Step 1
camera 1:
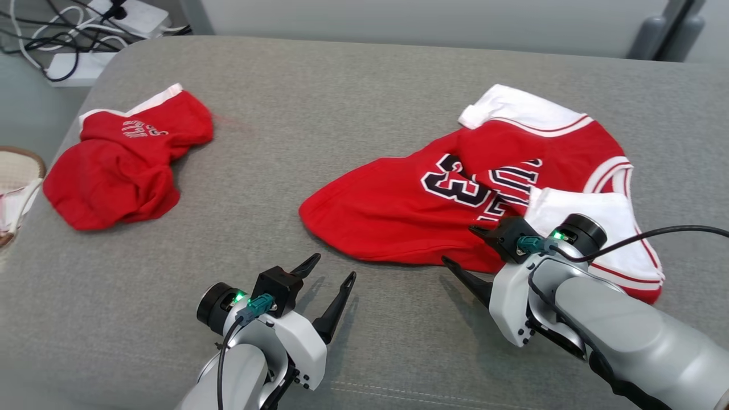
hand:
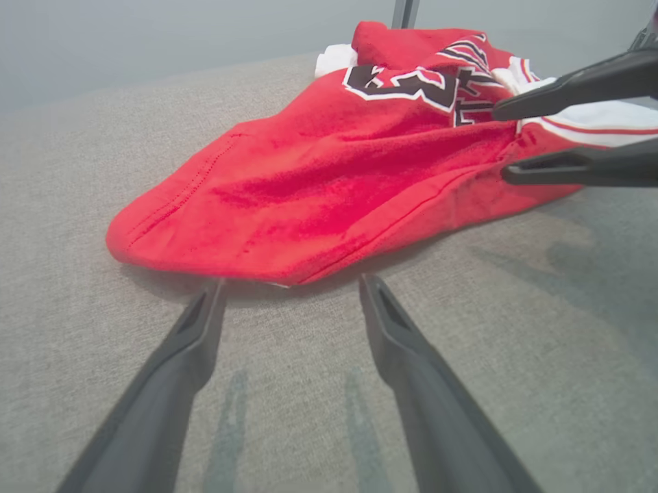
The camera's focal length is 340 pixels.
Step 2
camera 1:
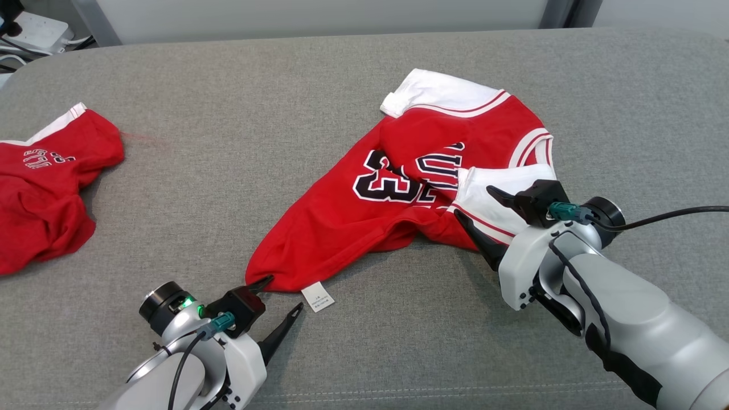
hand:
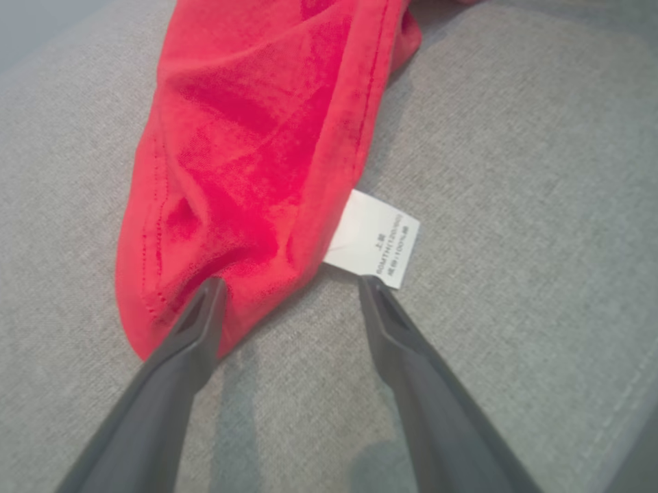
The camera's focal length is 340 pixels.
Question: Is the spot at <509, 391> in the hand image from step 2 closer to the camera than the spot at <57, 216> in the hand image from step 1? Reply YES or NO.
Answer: YES

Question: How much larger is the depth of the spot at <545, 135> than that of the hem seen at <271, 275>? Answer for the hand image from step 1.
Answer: ~70 mm

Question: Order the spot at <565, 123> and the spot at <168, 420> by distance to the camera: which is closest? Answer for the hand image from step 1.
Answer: the spot at <168, 420>

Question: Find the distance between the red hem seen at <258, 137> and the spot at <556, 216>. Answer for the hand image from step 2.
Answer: ~116 mm

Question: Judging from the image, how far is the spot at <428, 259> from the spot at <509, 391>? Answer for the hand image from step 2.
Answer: ~49 mm

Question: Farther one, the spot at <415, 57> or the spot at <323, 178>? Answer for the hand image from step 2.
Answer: the spot at <415, 57>

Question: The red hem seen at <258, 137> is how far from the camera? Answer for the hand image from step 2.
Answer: ~122 mm

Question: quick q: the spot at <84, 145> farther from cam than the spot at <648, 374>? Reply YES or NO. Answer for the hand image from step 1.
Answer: YES

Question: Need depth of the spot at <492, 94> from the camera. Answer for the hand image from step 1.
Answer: ~225 mm

